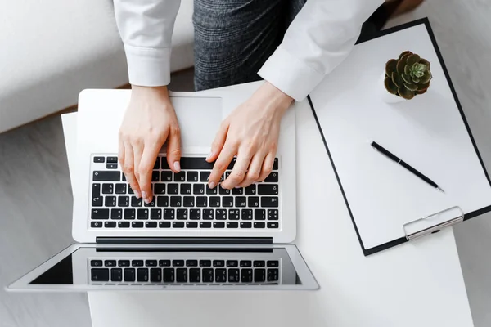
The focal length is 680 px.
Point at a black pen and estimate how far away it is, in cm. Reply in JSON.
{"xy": [403, 164], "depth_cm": 105.8}
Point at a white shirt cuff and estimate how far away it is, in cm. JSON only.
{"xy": [290, 74], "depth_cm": 103.3}
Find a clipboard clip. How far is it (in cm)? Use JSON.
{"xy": [433, 227], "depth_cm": 104.7}
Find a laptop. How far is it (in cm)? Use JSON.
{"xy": [177, 211], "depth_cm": 103.3}
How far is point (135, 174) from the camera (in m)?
1.021
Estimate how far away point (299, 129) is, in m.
1.072
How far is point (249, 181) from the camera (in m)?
1.023
